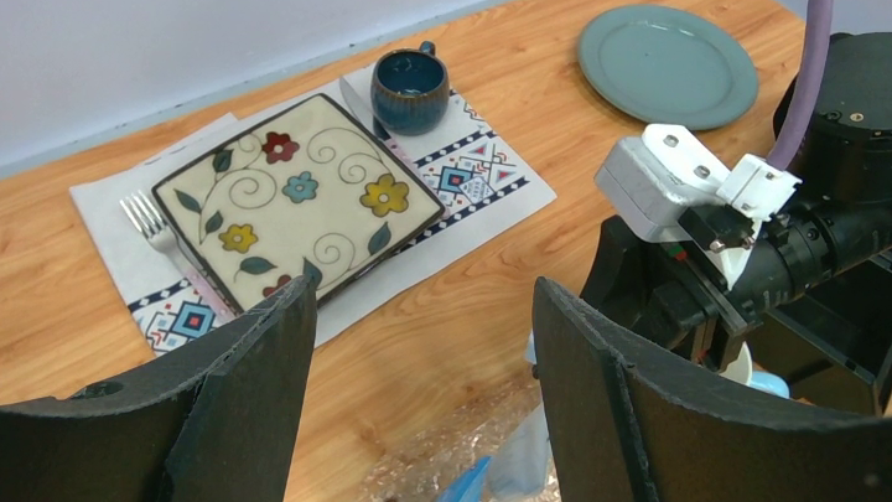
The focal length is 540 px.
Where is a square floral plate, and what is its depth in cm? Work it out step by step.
Pixel: (300, 201)
Edge pixels: (200, 268), (384, 146)
Apparent span = √((384 - 200)² + (268 - 146)²) = 221 px
True span ≈ 21.6 cm
Depth = focal length · true span / apparent span = 540 · 21.6 / 221 = 52.8 cm
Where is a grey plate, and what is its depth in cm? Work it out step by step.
Pixel: (668, 67)
Edge pixels: (578, 52), (757, 80)
Apparent span = √((757 - 578)² + (80 - 52)²) = 181 px
True span ≈ 22.0 cm
Depth = focal length · true span / apparent span = 540 · 22.0 / 181 = 65.6 cm
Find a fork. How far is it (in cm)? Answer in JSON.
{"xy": [146, 218], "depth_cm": 52.1}
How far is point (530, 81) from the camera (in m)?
0.660
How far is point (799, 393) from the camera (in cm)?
45.7
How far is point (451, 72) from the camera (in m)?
0.662
